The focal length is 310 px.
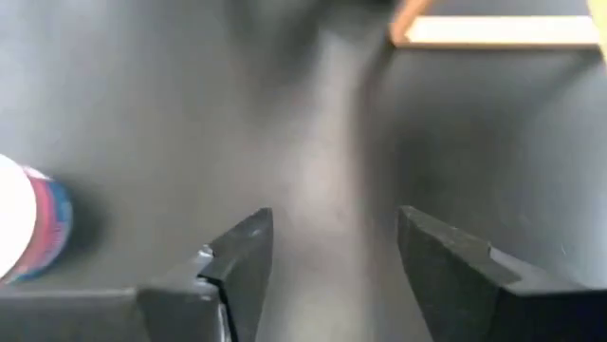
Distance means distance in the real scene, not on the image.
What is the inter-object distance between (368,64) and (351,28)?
0.118 feet

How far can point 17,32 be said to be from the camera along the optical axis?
0.771 ft

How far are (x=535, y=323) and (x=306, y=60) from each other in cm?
24.4

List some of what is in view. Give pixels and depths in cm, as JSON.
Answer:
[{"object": "white-lidded tin", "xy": [27, 233], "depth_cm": 17.0}]

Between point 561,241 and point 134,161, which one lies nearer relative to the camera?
point 134,161

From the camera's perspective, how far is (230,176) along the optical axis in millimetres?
232

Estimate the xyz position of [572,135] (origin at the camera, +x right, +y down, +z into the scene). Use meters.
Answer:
(0.247, -0.033, 0.278)

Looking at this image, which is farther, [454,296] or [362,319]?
[362,319]

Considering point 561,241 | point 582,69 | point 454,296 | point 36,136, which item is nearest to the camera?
point 454,296

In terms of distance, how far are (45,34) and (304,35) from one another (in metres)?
0.20

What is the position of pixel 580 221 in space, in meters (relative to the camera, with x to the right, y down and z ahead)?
(0.238, 0.043, 0.261)

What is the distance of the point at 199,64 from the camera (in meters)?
0.25

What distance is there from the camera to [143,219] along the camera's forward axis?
0.718 ft

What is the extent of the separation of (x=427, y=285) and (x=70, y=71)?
28.0 centimetres

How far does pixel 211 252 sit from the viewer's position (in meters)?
0.07

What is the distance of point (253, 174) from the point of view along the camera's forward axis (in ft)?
0.77

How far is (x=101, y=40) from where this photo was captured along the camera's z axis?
24.2 centimetres

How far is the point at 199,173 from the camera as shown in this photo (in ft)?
0.76
